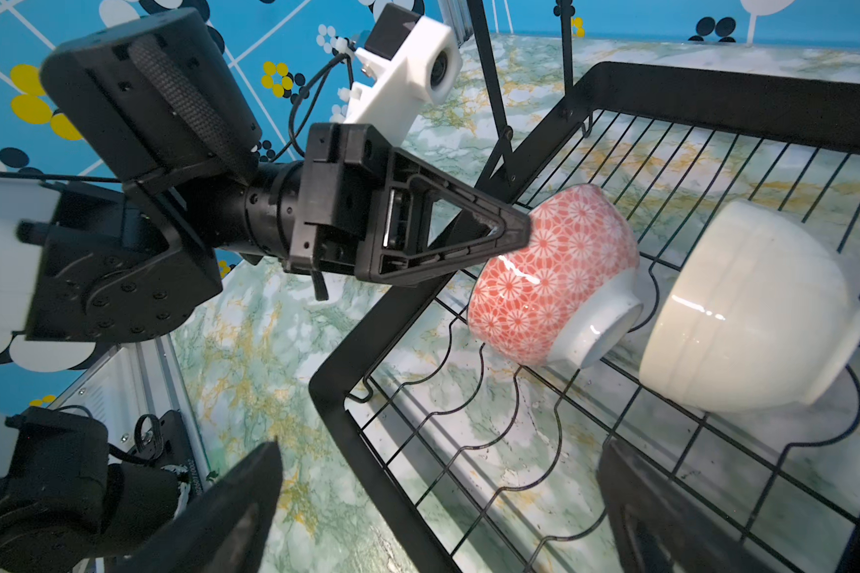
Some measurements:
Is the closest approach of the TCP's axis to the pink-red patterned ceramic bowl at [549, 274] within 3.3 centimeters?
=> No
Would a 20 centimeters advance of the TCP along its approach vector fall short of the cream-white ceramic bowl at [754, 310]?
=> No
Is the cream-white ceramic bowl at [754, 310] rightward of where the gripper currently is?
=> Yes
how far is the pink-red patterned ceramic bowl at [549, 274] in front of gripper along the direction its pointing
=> About 8.9 centimeters.
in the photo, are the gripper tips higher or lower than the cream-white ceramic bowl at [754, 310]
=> Lower.
